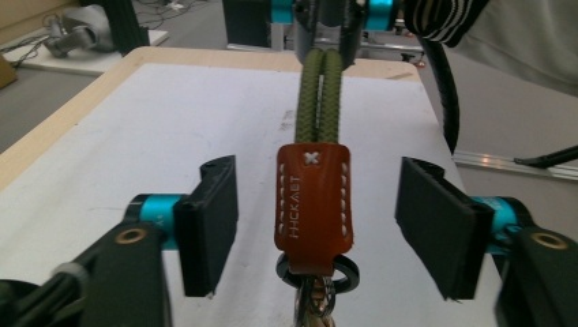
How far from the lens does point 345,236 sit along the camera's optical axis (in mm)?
98

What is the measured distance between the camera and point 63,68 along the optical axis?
75.31 inches

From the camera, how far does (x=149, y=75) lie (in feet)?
1.66

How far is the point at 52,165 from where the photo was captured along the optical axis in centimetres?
34.5

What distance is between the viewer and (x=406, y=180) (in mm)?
103

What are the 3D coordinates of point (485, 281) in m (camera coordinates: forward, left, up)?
(0.249, -0.169, -0.102)

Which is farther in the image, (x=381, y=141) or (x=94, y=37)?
(x=94, y=37)

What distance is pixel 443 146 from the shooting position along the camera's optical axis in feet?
1.25

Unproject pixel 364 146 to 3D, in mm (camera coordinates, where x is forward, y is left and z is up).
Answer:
(379, -98, 20)

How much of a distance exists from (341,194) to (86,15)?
7.889 ft

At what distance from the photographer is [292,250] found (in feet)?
0.33

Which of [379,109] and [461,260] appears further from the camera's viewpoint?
[379,109]

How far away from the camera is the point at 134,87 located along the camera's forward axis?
476mm

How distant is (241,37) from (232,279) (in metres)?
2.19

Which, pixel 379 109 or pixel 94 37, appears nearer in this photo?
pixel 379 109

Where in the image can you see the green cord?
(321,96)

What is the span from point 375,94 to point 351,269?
43.2cm

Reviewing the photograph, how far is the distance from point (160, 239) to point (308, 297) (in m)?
0.04
